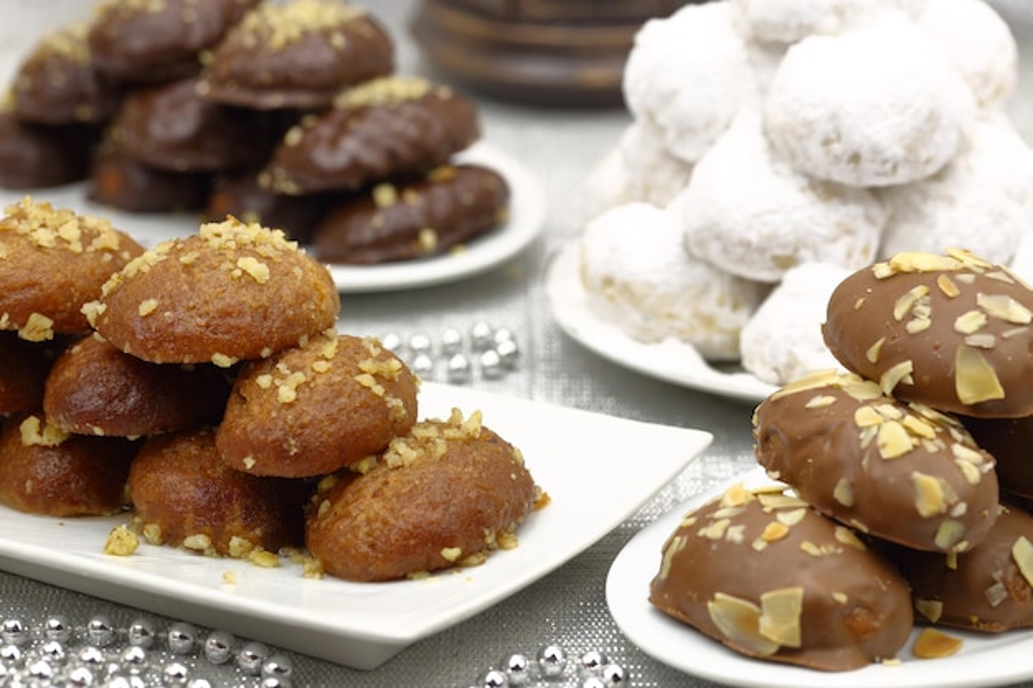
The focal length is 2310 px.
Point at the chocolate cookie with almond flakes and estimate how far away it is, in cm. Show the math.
Position in the image: (878, 461)
Opposite edges: (756, 408), (994, 517)
Span in the image = √((994 − 756)² + (517 − 408)²) = 262 px
True span ≈ 5.8 cm
Depth = focal length × true span ÷ span in the image = 2310 × 5.8 ÷ 262 = 51.1 cm
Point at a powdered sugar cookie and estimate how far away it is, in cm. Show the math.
Position in the image: (868, 106)
Opposite edges: (764, 109), (974, 101)
Span in the image = √((974 − 764)² + (109 − 101)²) = 210 px
True span ≈ 5.9 cm
Depth = focal length × true span ÷ span in the image = 2310 × 5.9 ÷ 210 = 64.9 cm
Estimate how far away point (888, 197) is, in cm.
68.2
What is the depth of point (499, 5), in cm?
95.7
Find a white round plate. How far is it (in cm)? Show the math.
Position in the image: (636, 350)
Opposite edges: (547, 289), (761, 400)
Span in the image = √((761 − 547)² + (400 − 289)²) = 241 px
True span ≈ 7.2 cm
Depth = focal length × true span ÷ span in the image = 2310 × 7.2 ÷ 241 = 69.0 cm
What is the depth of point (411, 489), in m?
0.550
